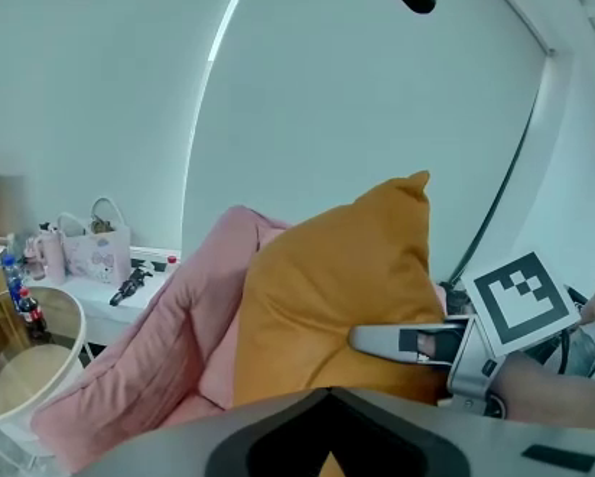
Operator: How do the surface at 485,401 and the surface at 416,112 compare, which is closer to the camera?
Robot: the surface at 485,401
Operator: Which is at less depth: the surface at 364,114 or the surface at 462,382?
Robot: the surface at 462,382
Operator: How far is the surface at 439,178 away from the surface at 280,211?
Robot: ~0.823 m
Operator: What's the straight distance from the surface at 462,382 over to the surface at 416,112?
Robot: ~1.101 m
